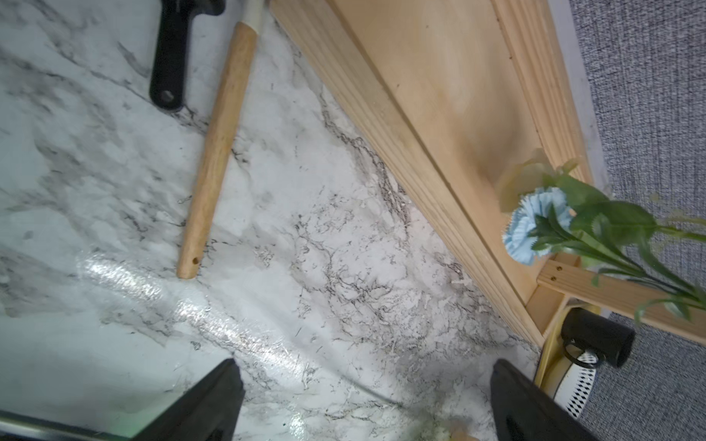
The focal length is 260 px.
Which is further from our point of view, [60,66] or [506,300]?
[506,300]

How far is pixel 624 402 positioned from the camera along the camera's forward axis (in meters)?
0.617

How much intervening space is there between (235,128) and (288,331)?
18.1 cm

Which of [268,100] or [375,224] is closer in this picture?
[268,100]

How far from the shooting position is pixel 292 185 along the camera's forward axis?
0.231m

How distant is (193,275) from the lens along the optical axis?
20.2 centimetres

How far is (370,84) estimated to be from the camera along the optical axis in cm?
20.1

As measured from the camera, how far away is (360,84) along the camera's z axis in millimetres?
201

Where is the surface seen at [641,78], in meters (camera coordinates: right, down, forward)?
(0.473, -0.220, 0.410)

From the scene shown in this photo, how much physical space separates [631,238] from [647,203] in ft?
1.873

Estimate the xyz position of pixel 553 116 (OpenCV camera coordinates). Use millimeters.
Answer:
(275, -134, 345)

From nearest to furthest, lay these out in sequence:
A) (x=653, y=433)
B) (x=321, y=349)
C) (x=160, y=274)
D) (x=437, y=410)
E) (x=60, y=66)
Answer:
(x=60, y=66) → (x=160, y=274) → (x=321, y=349) → (x=437, y=410) → (x=653, y=433)

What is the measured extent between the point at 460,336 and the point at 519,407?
1.169 ft

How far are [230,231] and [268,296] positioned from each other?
0.068m

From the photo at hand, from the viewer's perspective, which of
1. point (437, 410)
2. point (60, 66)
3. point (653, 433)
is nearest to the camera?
point (60, 66)

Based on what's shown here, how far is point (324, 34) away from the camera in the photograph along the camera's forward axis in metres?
0.183

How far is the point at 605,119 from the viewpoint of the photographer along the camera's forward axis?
480mm

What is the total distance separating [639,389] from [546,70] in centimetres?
81.1

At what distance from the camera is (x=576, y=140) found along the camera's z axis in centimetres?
35.3

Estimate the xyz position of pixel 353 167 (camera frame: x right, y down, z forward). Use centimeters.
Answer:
(0.1, -4.9, 25.5)

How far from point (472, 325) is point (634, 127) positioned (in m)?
0.465

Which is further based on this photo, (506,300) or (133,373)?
(506,300)

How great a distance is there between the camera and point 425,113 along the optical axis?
282 mm
